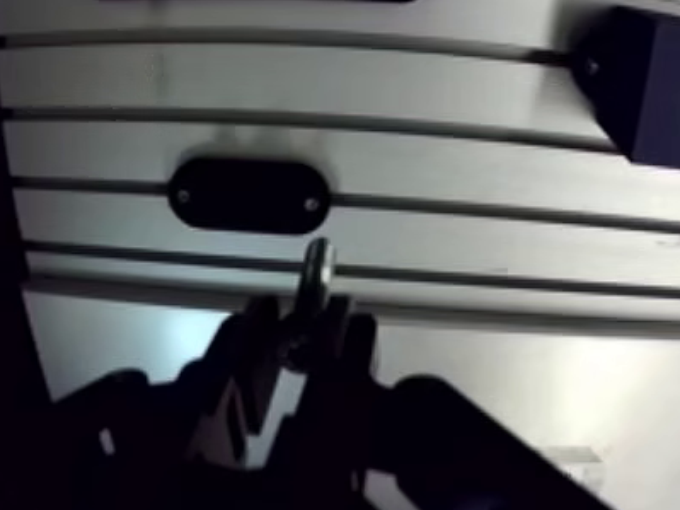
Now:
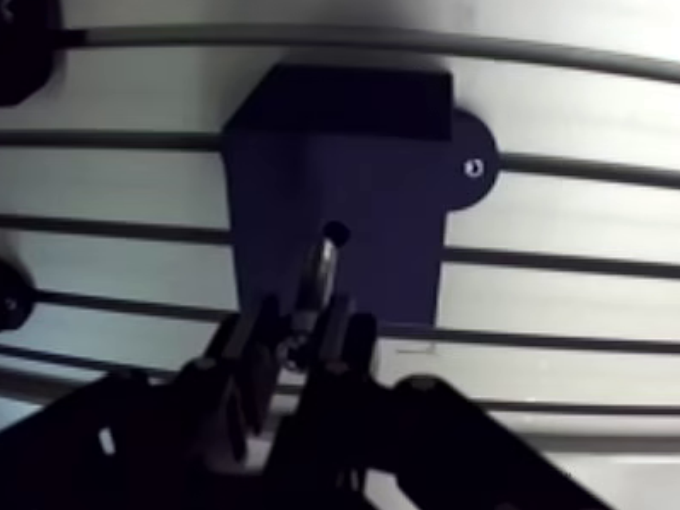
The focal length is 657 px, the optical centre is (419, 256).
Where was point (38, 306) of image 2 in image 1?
[333, 208]
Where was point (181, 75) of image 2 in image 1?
[540, 4]
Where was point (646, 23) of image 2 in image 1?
out of view
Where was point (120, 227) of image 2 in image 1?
[445, 131]
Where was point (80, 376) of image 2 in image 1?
[350, 287]
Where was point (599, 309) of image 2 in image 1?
out of view
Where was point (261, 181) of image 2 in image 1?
[670, 62]
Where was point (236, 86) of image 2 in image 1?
[581, 17]
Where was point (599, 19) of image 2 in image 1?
out of view
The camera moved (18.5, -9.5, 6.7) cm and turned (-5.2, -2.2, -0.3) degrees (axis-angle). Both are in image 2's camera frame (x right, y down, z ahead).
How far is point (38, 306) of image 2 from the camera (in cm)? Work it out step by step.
In image 1: (333, 208)
Lens distortion: too large to triangulate
Estimated depth ≈ 33.8 cm
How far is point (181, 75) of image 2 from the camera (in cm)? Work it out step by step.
In image 1: (540, 4)
Lens distortion: too large to triangulate
Estimated depth ≈ 26.3 cm
